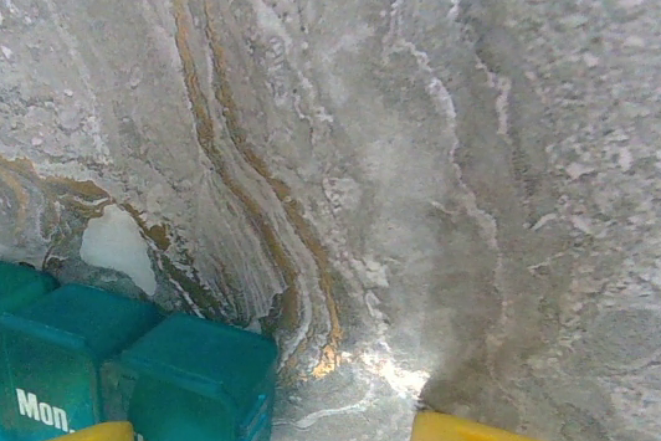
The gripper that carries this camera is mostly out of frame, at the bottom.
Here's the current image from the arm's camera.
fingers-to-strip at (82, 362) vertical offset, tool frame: 16 mm up
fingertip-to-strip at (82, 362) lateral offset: 36 mm to the left
